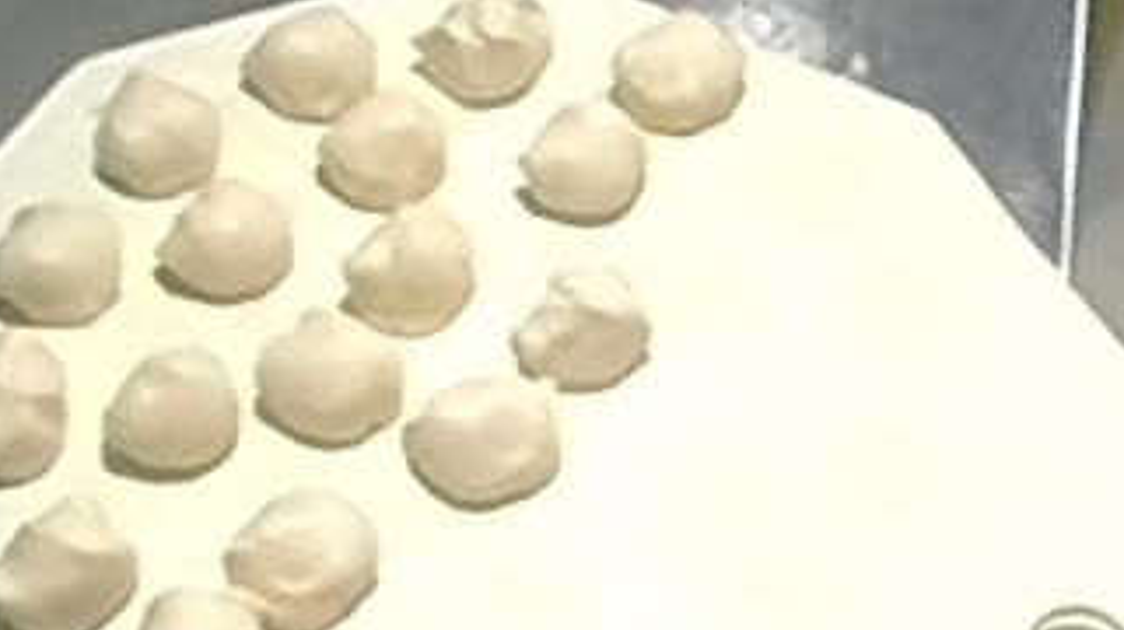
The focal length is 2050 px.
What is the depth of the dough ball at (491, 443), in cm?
71.3
